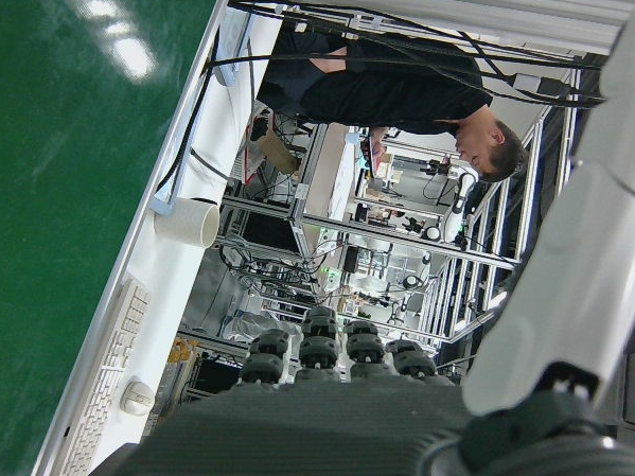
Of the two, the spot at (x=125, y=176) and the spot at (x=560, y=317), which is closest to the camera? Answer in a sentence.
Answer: I'd say the spot at (x=560, y=317).
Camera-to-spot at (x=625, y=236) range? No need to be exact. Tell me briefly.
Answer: Approximately 9 cm.
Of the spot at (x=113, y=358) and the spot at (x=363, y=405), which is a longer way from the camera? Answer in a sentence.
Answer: My answer is the spot at (x=113, y=358).
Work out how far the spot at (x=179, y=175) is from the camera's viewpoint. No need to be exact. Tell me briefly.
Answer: Estimated at 89 cm.
